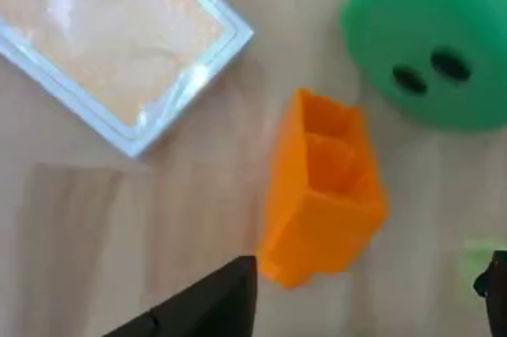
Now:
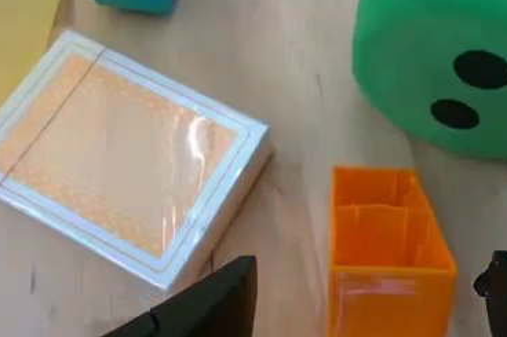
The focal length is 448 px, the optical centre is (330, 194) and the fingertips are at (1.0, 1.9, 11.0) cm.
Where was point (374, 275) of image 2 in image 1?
[330, 203]
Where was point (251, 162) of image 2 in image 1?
[230, 62]
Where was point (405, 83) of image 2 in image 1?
[384, 43]
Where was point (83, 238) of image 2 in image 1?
[51, 86]
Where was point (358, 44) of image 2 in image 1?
out of view
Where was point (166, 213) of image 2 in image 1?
[143, 87]
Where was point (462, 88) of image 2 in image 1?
[426, 67]
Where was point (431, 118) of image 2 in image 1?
[391, 75]
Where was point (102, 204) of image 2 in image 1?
[78, 58]
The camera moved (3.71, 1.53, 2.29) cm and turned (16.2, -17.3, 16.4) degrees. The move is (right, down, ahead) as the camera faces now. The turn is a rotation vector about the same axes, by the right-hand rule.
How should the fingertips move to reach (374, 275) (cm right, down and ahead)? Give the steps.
Match in image 1: (330, 203)
Lens distortion: small
Corrected for the turn = (330, 203) rotated by (-16.2, 17.3, -16.4) degrees = (494, 316)
Shift in x = 494 - 374 = 120 px
Pixels from centre = 494 - 330 = 164 px
Depth = (focal length * move right - pixels from centre * move ahead) / shift = (448 * 3.71 - 164 * 2.29) / 120 = (1662.08 - 375.56) / 120 = 1286.52 / 120 = 10.7 cm
Right of the camera = (x - centre x) * depth / focal length = (374 - 330) * 10.7 / 448 = 1.1 cm
Down from the camera = (y - centre y) * depth / focal length = (275 - 194) * 10.7 / 448 = 1.9 cm
Offset = (right, down, depth) - fingertips = (1.1, 1.9, 10.7) - (1.0, 1.9, 11.0) = (0.1, 0.0, -0.3) cm
If I closed now, would that point be between the fingertips? yes
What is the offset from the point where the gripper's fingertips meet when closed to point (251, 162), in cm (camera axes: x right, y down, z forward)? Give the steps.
Match in image 1: (230, 62)
Lens distortion: small
Corrected for the turn = (230, 62) rotated by (-16.2, 17.3, -16.4) degrees = (354, 206)
Shift in x = 354 - 251 = 103 px
Pixels from centre = 354 - 330 = 24 px
Depth = (focal length * move right - pixels from centre * move ahead) / shift = (448 * 3.71 - 24 * 2.29) / 103 = (1662.08 - 54.96) / 103 = 1607.12 / 103 = 15.6 cm
Right of the camera = (x - centre x) * depth / focal length = (251 - 330) * 15.6 / 448 = -2.8 cm
Down from the camera = (y - centre y) * depth / focal length = (162 - 194) * 15.6 / 448 = -1.1 cm
Offset = (right, down, depth) - fingertips = (-2.8, -1.1, 15.6) - (1.0, 1.9, 11.0) = (-3.8, -3.0, 4.6) cm
If I closed now, would that point be between the fingertips? no
